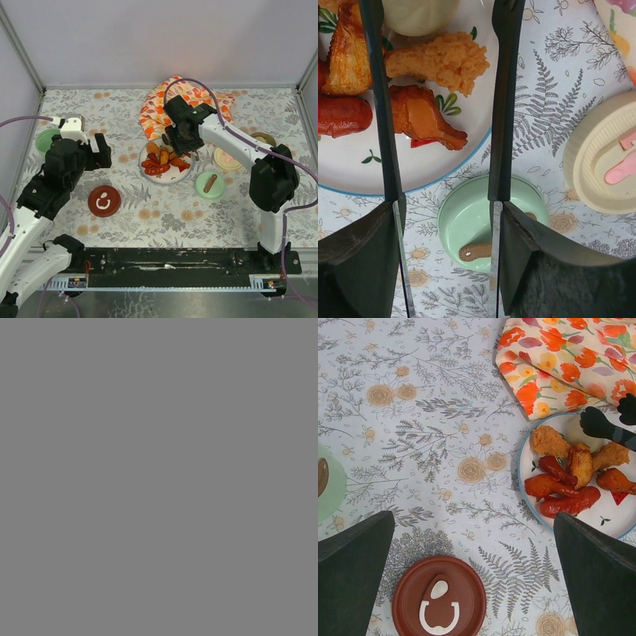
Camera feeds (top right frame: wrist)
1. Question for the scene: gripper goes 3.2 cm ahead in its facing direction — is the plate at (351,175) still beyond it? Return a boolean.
True
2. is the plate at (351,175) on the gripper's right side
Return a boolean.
False
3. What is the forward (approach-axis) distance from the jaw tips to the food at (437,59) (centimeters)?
8.3 cm forward.
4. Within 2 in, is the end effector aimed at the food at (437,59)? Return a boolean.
True
